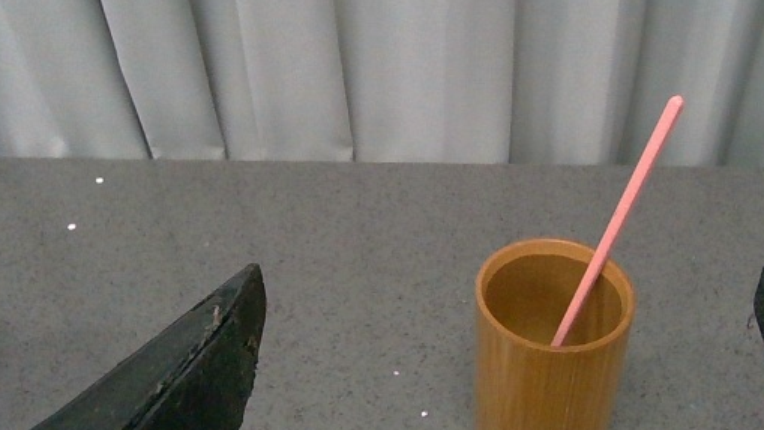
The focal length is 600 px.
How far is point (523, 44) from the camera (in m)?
0.633
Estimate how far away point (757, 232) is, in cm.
55.5
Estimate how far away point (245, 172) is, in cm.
64.1
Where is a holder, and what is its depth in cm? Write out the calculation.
Location: (551, 396)
Opposite edges: (476, 368), (620, 370)
Apparent size = √((620 − 476)² + (370 − 368)²) = 144 px
Physical size ≈ 7.4 cm
Depth = focal length × physical size / apparent size = 600 × 7.4 / 144 = 30.8 cm
